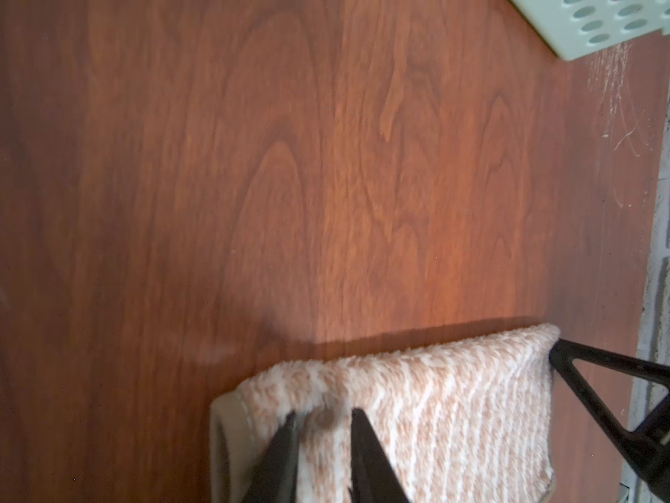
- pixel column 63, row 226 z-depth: 6.1 centimetres
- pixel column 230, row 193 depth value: 8.1 centimetres
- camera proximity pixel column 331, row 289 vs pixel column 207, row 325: pixel column 207, row 325
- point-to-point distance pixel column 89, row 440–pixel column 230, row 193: 6.7 centimetres
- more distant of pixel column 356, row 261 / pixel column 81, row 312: pixel column 356, row 261
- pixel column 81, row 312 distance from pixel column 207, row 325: 2.8 centimetres
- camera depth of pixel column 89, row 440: 6.5 centimetres
